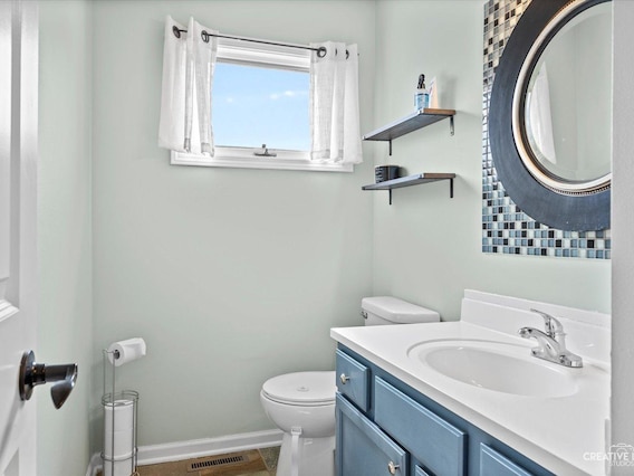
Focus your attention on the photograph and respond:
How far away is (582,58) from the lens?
1349mm

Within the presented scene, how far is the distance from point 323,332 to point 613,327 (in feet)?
7.41

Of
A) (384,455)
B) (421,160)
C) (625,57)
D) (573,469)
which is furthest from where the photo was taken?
(421,160)

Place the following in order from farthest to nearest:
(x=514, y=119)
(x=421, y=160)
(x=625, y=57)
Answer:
(x=421, y=160), (x=514, y=119), (x=625, y=57)

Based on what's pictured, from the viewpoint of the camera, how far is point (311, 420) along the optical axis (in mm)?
1960

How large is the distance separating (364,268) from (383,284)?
191 mm

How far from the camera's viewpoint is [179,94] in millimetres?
2309

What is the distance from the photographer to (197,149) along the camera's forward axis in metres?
2.37

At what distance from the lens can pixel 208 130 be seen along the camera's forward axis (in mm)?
2358

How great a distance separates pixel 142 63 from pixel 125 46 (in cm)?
11

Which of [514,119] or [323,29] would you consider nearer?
[514,119]

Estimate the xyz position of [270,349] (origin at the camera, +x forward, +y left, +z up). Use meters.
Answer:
(2.58, 0.27, -0.64)

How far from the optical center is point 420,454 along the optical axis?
3.72 ft

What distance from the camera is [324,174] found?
8.72 feet

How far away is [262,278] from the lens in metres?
2.56

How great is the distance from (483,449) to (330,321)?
1796 mm

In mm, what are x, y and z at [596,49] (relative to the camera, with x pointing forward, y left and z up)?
(1306, -805, 541)

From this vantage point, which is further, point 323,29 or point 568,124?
point 323,29

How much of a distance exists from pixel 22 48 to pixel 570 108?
141 cm

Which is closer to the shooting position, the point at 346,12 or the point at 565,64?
the point at 565,64

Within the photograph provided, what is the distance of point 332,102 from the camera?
257cm

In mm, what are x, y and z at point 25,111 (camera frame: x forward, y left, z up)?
(654, 426, 185)

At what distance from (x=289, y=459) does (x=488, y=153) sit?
5.09 ft
